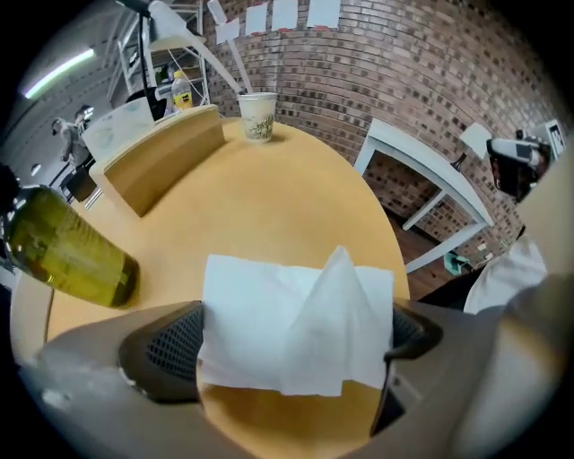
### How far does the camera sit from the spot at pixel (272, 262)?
approx. 12.0 centimeters

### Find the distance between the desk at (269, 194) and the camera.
approx. 16.7 centimeters

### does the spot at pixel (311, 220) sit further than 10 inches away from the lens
no

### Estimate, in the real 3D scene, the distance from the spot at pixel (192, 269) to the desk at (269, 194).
approx. 12.1 centimeters

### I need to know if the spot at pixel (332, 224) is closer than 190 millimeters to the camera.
yes

